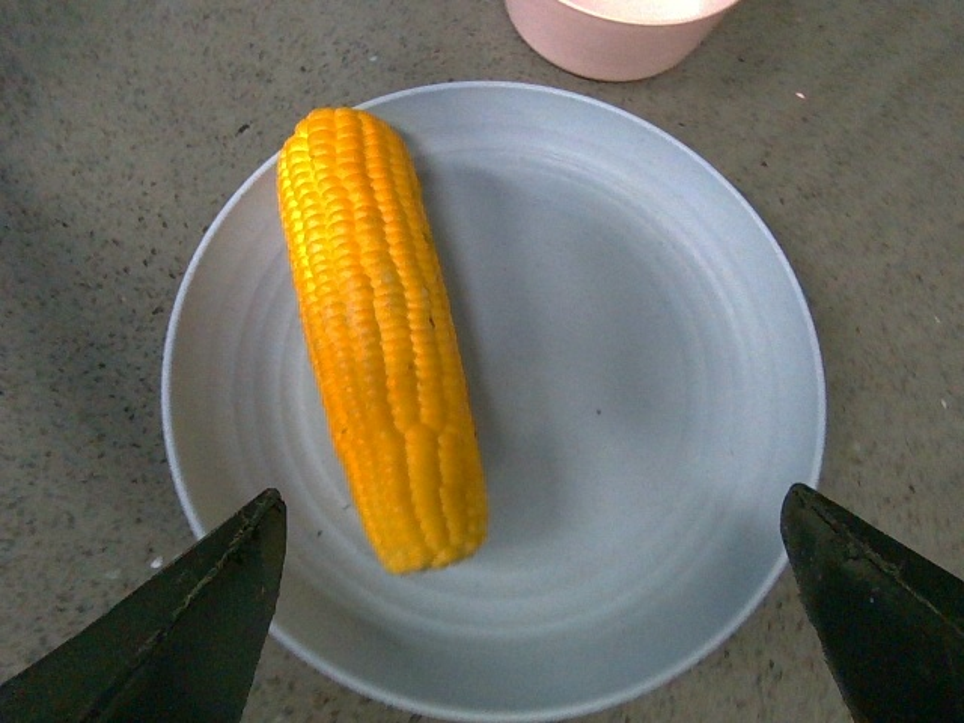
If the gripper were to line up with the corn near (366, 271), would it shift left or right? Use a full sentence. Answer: The lateral correction needed for the corn is to the left.
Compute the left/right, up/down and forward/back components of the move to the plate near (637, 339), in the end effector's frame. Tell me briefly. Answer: Move 5.2 centimeters right, 3.8 centimeters down and 13.3 centimeters forward.
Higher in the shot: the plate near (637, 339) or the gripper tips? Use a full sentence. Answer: The plate near (637, 339) is higher in the shot.
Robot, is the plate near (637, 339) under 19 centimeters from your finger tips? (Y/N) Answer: Y
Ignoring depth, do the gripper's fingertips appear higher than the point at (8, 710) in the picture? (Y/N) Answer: Y.
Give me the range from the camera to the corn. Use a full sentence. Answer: The distance between the lens and the corn is 18.6 centimeters.
